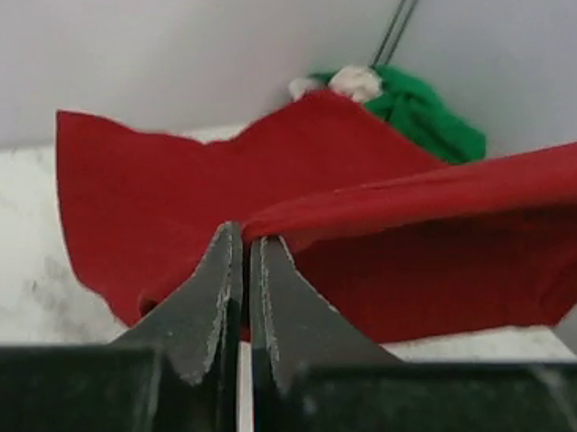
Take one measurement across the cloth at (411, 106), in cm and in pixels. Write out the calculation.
Physical size ≈ 27.5 cm
Edges: (349, 67), (485, 153)
Size in the image = √((485 - 349)² + (153 - 67)²) = 161 px
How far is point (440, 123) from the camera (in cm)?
96.0
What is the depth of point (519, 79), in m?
1.032
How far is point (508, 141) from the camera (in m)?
1.060
